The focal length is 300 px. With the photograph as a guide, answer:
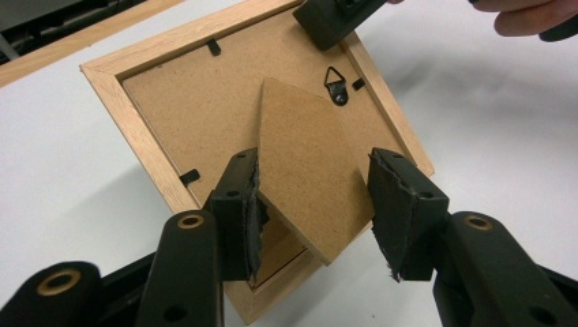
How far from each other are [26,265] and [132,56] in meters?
0.145

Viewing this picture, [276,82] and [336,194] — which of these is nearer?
[336,194]

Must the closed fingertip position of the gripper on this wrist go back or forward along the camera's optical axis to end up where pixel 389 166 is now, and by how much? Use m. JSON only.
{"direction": "back", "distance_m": 0.027}

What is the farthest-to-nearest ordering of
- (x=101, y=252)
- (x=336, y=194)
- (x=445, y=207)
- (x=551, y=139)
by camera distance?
(x=551, y=139) → (x=101, y=252) → (x=336, y=194) → (x=445, y=207)

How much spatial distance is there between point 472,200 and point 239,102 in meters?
0.143

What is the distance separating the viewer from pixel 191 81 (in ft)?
0.379

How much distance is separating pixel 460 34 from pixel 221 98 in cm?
26.4

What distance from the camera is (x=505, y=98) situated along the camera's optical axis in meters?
0.220

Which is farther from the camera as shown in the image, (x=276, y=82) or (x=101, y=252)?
(x=101, y=252)

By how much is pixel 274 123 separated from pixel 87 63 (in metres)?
0.065

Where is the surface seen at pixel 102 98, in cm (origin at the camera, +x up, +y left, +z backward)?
(2.2, 6.2, -9.8)

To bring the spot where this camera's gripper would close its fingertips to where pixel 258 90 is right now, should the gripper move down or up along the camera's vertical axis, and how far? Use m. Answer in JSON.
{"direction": "up", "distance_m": 0.039}

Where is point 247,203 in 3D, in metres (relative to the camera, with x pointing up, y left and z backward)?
(-0.010, 0.010, -0.071)

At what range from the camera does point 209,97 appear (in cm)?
11.8

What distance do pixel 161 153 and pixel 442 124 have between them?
0.614 feet

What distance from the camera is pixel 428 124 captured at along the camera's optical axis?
0.685ft

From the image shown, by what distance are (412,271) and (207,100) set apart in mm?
93

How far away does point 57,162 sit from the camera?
0.210m

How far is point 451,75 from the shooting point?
0.790ft

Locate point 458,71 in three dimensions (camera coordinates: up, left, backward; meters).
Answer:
(0.077, -0.140, -0.244)

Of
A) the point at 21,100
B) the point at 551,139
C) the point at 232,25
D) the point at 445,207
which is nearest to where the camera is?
the point at 445,207

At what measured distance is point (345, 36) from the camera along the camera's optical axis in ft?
0.462

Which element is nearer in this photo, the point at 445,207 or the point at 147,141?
the point at 445,207

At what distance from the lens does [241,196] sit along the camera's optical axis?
0.069 meters

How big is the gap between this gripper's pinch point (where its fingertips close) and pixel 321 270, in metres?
0.061

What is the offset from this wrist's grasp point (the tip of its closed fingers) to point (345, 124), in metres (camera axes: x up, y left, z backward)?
(0.027, -0.019, -0.034)

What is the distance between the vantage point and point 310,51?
0.147 metres
